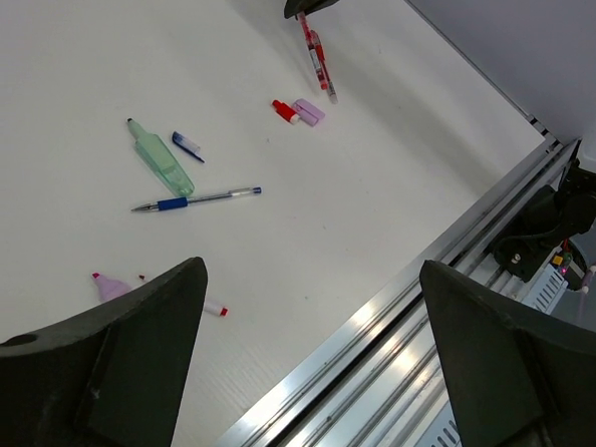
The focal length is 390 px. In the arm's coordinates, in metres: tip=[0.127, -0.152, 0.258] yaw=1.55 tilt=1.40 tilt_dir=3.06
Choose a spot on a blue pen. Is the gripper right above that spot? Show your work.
Blue pen: pixel (173, 203)
Spot straight below the gripper: (230, 371)
Gap right in the image: about -0.080 m
Gap up in the image: about 0.158 m
Image right, in the arm's axes = (cos(yaw), sin(yaw)) = (cos(1.55), sin(1.55)) = (0.021, 1.000)
Image up, in the arm's axes = (-sin(yaw), cos(yaw)) = (-1.000, 0.021)
Move = gap right * image right + gap up * image up = -0.080 * (0.021, 1.000) + 0.158 * (-1.000, 0.021) = (-0.160, -0.077) m
Target = tip + move = (0.127, -0.152) + (-0.160, -0.077) = (-0.033, -0.229) m
Length of the move = sqrt((-0.160)^2 + (-0.077)^2) = 0.178 m
Lined up (within 0.02 m)? 0.178 >= 0.02, so no
